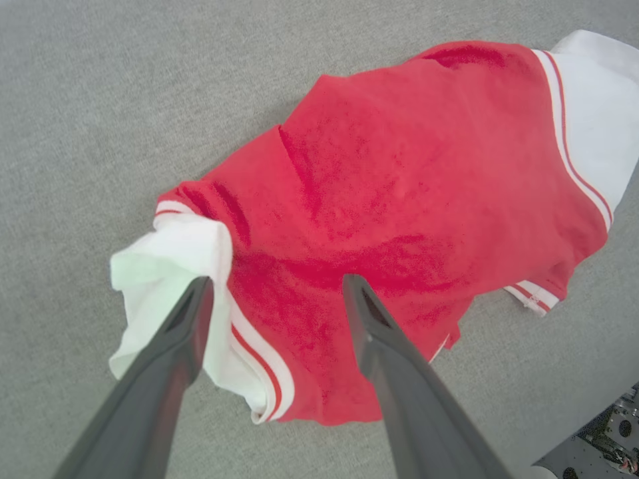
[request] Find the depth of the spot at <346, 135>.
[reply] approximately 16.6 centimeters
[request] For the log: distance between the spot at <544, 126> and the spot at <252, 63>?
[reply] approximately 20.7 centimeters
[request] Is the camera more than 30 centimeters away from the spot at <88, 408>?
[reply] no
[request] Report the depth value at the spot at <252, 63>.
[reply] approximately 22.3 centimeters
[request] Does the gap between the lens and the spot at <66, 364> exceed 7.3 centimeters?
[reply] yes
